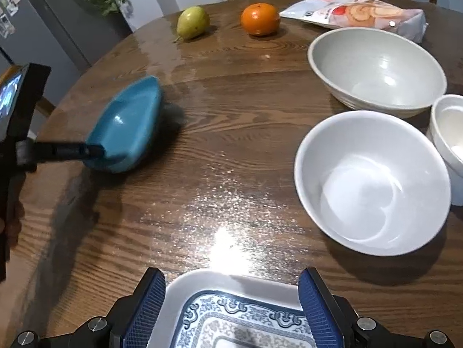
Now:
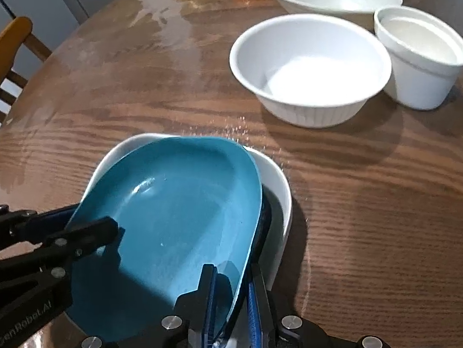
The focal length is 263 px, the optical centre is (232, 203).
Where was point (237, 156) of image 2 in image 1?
hidden
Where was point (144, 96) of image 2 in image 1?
[181, 195]
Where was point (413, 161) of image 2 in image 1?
[454, 263]
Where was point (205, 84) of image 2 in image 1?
[251, 187]
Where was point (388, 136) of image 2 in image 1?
[434, 241]
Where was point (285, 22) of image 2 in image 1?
[339, 122]
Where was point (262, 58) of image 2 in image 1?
[317, 166]
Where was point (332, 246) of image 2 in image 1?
out of view
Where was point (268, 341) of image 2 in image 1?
on the gripper
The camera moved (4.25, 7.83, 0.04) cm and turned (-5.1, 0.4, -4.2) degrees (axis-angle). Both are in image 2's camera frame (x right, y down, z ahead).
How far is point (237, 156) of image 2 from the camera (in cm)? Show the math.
Match in image 1: hidden, so can't triangulate
Depth ≈ 14.4 cm
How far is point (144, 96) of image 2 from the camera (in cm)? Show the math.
Match in image 1: (181, 195)
Lens distortion: too large to triangulate
Depth ≈ 24.7 cm
